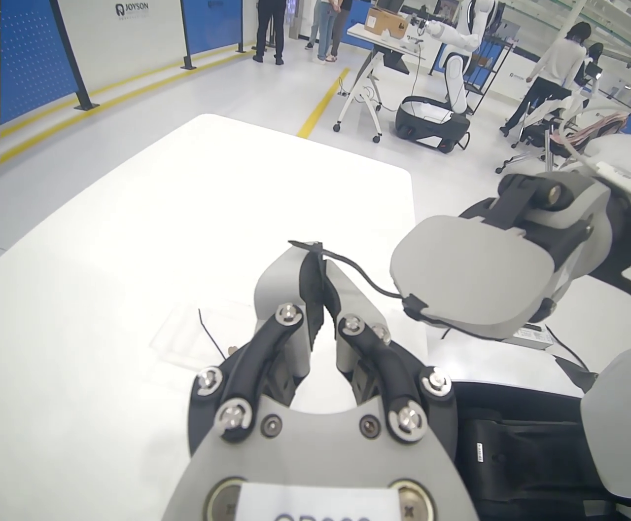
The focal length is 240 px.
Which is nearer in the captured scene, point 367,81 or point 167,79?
point 167,79

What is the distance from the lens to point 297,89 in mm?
2811

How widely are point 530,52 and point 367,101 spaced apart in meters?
4.523

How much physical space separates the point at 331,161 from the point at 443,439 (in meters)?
0.607

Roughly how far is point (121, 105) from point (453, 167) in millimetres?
3008

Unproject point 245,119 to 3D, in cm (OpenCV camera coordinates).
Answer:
(-69.5, -127.8, 209.6)

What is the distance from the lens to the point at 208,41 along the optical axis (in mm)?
2702

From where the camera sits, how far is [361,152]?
2.059 metres

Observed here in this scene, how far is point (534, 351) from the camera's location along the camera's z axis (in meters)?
0.656

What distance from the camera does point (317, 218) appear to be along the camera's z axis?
44.4 centimetres

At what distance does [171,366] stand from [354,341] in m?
0.252

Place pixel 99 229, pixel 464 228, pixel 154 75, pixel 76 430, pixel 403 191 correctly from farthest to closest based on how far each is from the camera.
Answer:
pixel 154 75, pixel 403 191, pixel 99 229, pixel 76 430, pixel 464 228

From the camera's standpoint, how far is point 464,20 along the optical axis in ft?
5.388

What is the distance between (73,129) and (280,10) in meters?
3.185

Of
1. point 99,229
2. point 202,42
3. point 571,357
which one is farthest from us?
point 202,42

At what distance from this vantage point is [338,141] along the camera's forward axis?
2112mm

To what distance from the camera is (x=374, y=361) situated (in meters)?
0.077

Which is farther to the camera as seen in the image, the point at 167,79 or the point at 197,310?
the point at 167,79

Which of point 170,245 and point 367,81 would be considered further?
point 367,81

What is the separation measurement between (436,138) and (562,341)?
2.036 meters

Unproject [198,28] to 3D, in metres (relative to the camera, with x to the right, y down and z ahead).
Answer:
(-1.405, -2.640, 2.485)

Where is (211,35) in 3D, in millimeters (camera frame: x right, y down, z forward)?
(-1359, -2754, 2698)

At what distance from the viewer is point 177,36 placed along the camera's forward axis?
2259 mm
